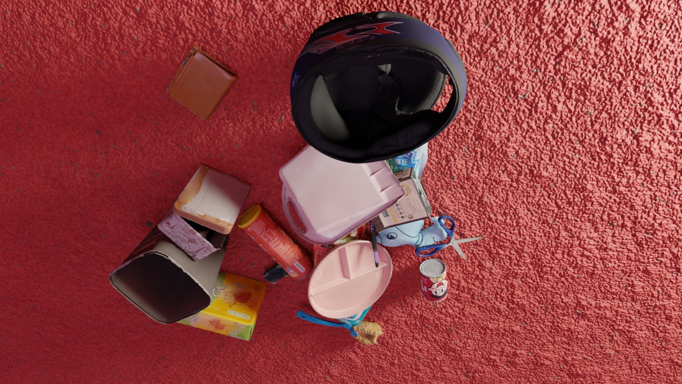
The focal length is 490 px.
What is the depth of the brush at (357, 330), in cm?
138.4
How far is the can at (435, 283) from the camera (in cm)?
123.1
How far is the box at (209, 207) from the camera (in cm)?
111.2
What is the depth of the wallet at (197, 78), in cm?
102.1
